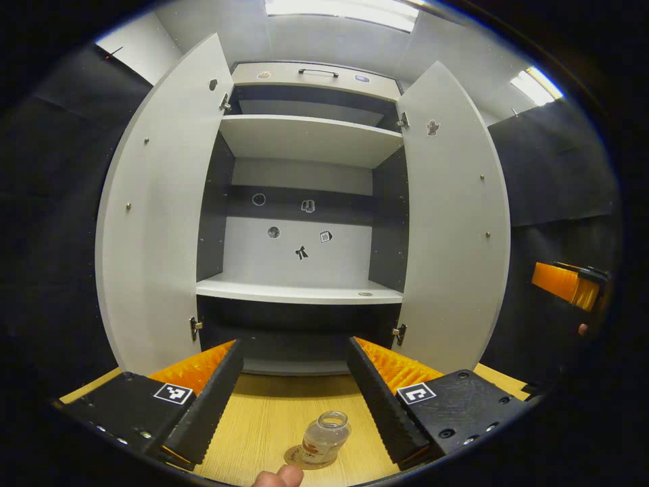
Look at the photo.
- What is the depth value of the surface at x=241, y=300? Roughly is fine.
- 62 cm
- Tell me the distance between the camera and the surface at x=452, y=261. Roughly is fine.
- 32 cm
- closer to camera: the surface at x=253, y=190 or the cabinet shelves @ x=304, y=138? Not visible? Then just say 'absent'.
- the cabinet shelves @ x=304, y=138
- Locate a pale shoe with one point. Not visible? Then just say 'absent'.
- absent
